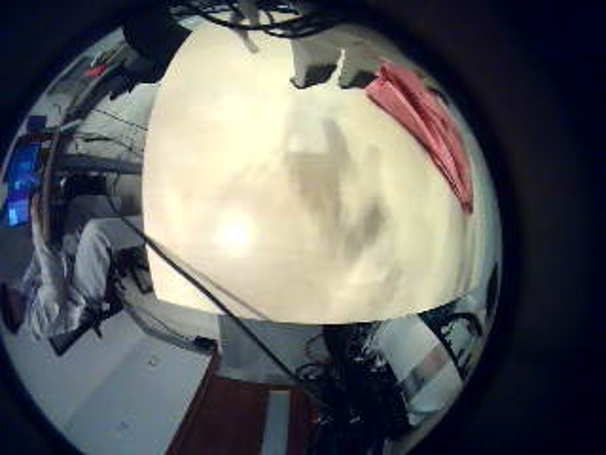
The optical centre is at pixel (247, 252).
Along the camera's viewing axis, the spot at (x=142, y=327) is 136.9 cm out.
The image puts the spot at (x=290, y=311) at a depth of 15.5 cm.
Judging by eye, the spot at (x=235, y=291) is 15.9 cm from the camera.
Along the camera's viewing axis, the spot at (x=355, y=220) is 11.6 cm out.
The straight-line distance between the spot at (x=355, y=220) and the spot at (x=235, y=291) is 14.7 cm.
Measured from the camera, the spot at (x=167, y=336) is 134.0 cm away.
